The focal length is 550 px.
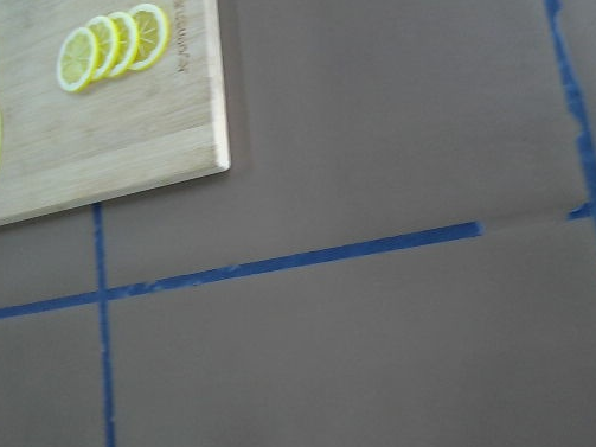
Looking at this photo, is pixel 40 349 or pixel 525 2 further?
pixel 40 349

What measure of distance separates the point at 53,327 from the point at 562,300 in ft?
1.39

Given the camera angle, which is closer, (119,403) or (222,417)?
(222,417)

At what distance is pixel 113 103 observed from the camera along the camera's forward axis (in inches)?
19.23

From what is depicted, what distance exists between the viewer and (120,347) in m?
0.47

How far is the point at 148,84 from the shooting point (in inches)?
18.63

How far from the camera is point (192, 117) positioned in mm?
447

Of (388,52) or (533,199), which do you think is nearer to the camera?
(533,199)

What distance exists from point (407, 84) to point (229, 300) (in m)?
0.21

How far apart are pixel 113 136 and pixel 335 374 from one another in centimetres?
27.8

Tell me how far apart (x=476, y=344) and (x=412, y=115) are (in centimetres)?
16.2

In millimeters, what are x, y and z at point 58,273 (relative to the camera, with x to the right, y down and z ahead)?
(-218, 46, 513)

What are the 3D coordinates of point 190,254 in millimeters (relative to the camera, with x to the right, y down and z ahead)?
(-87, 25, 451)

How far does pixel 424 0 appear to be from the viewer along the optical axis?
0.39 m

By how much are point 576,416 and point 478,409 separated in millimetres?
57

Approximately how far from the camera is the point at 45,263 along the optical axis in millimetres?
521

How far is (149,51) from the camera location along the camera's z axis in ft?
1.55

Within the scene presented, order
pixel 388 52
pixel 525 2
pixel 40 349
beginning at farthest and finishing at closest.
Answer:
pixel 40 349 → pixel 388 52 → pixel 525 2

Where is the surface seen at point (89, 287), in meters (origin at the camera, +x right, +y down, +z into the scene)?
(-0.184, 0.057, 0.494)

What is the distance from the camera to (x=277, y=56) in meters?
0.44

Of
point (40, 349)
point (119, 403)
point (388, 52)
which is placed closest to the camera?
point (388, 52)

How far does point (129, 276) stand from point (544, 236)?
0.33 m

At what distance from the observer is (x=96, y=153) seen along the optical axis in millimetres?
489
